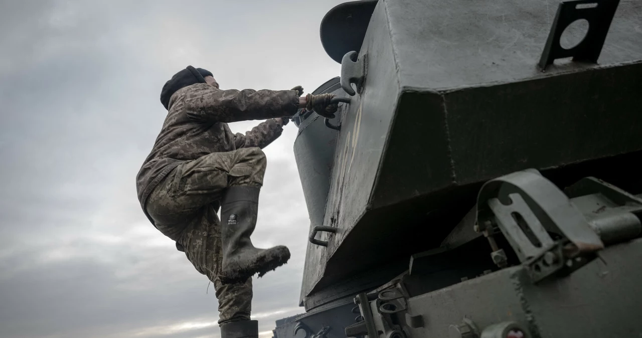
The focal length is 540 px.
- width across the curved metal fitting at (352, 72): 0.3 feet
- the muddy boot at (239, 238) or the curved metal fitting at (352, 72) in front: The curved metal fitting
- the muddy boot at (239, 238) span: 1.2 feet
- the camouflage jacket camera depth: 8.5 feet
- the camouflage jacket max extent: 2.7 feet
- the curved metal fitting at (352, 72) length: 0.5 feet
